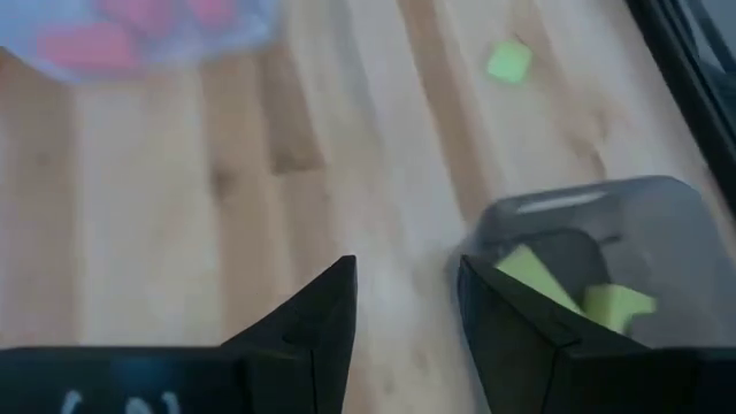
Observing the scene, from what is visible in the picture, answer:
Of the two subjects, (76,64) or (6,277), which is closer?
(6,277)

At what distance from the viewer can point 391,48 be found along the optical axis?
0.31 metres

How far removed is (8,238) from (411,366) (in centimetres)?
27.4

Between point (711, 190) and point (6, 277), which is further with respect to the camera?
point (711, 190)

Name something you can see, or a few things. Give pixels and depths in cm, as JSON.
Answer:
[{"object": "loose light green block", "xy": [507, 61], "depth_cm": 32.2}]

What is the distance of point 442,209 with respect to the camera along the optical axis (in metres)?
0.28

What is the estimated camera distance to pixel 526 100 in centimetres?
31.3

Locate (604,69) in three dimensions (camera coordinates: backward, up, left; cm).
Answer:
(-33.2, 12.6, -20.9)

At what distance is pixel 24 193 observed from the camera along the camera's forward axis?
24.7 centimetres

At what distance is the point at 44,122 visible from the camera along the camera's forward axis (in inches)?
10.31

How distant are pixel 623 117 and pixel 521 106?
0.308 ft

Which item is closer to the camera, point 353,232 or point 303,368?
point 303,368

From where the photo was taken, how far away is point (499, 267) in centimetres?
25.1

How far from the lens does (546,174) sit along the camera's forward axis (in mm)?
296

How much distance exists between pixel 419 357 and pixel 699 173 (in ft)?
0.94

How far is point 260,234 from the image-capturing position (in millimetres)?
257

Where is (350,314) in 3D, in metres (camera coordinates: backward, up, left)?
(-0.089, -0.025, 0.005)

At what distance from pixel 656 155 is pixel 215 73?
36.8cm
